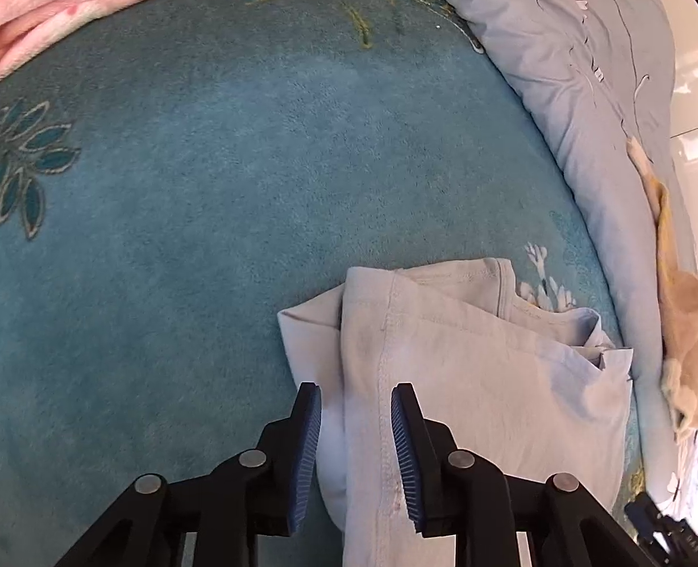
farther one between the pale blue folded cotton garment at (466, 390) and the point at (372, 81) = the point at (372, 81)
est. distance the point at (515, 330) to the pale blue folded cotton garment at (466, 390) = 0.06 m
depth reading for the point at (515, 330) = 0.20 m
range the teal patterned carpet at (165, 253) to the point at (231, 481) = 0.10 m
